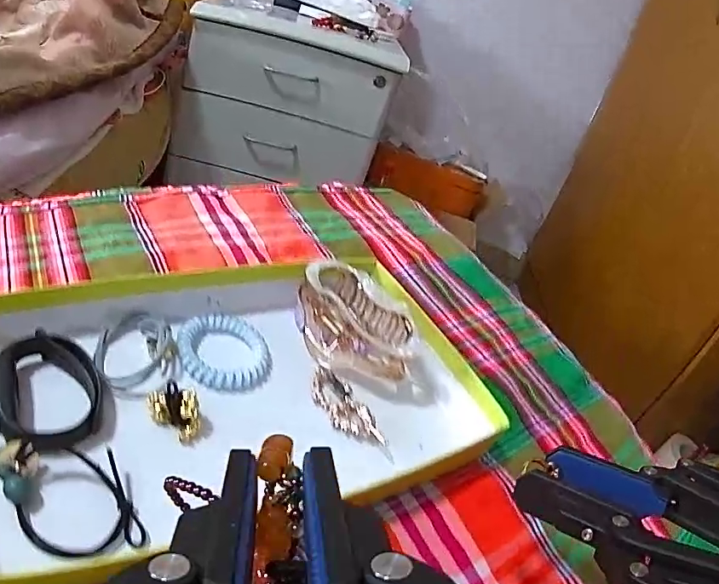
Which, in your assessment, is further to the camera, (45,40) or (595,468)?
(45,40)

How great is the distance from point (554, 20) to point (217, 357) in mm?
1359

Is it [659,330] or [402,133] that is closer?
[659,330]

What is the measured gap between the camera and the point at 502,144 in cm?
140.2

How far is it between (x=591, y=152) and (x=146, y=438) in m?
1.40

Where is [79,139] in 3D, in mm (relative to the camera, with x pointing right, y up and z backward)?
(-364, 212, -607)

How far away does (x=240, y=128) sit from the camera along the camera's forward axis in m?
0.93

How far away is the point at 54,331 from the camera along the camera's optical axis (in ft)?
0.81

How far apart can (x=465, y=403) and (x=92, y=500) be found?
213 mm

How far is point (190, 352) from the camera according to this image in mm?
268

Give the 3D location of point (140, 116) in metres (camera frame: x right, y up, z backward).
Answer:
(-0.371, 0.314, -0.822)

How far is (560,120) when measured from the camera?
1.36m

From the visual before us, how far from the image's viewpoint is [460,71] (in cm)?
130.1

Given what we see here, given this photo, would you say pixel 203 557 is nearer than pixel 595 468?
Yes

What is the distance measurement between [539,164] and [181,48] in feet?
3.33

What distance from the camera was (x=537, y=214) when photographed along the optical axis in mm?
1514

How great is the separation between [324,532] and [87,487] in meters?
0.16

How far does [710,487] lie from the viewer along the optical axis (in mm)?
183

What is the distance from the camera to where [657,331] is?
0.90 metres

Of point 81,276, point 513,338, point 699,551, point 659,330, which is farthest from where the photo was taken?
point 659,330

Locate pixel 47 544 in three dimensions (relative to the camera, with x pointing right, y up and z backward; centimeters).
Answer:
(-12.2, -10.1, -16.4)

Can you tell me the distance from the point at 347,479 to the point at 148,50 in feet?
2.36

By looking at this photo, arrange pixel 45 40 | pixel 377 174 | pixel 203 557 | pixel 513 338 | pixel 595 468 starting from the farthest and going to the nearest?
pixel 377 174 → pixel 45 40 → pixel 513 338 → pixel 595 468 → pixel 203 557
